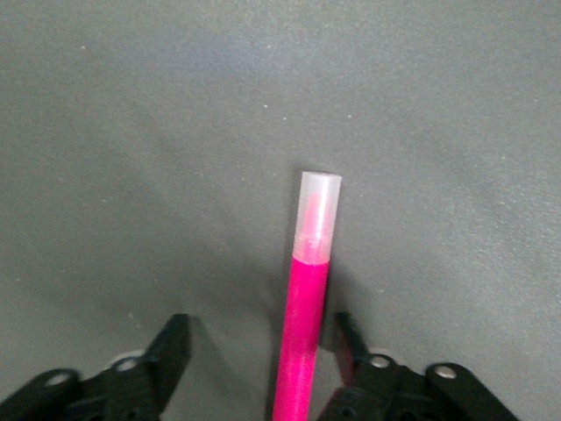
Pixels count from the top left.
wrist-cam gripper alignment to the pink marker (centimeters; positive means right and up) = [2.1, 3.0]
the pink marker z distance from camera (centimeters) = 14.0
